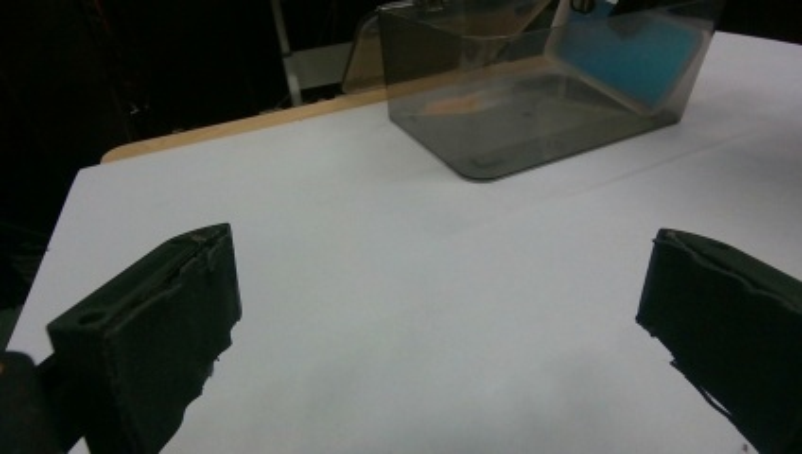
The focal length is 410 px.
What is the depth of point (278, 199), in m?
0.300
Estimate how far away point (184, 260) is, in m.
0.071
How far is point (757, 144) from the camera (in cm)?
31.9
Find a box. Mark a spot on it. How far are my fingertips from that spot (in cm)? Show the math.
Where the fingertips would meet: at (435, 254), depth ≈ 11.4 cm
Box: at (526, 80), depth ≈ 26.3 cm
Ahead = object depth - fingertip depth = 26.3 - 11.4 = 14.9 cm
Right of the fingertips ≈ 7.1 cm
Down from the fingertips ≈ -10.2 cm
Total distance = sqrt(ahead^2 + right^2 + down^2) = sqrt(14.9^2 + 7.1^2 + (-10.2)^2) = 19.4 cm
